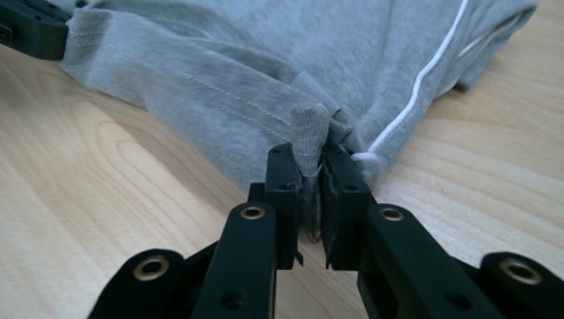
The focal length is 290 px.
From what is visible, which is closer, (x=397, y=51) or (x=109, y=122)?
(x=397, y=51)

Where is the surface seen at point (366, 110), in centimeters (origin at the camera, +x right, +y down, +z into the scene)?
(3.7, -2.1, 12.5)

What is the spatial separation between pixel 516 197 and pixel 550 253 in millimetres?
24

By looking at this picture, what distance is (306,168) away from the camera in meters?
0.097

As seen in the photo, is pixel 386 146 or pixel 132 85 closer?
pixel 386 146

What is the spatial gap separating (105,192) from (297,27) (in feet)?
0.449

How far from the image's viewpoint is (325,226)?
0.089 m

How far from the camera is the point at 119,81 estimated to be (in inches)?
6.36

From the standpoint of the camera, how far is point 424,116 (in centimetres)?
15.3

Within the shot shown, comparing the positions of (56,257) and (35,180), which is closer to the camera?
(56,257)

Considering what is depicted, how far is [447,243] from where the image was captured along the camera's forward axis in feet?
0.396

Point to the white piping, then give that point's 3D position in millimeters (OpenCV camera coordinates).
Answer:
[415, 87], at (58, -31, 123)

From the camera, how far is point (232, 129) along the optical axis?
11.6 centimetres

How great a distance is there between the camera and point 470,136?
0.477 feet

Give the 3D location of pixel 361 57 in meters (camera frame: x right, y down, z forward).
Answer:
(0.040, -0.051, 0.144)

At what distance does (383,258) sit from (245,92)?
81 millimetres

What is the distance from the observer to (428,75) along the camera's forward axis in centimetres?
12.5

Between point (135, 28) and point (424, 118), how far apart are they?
0.505 feet
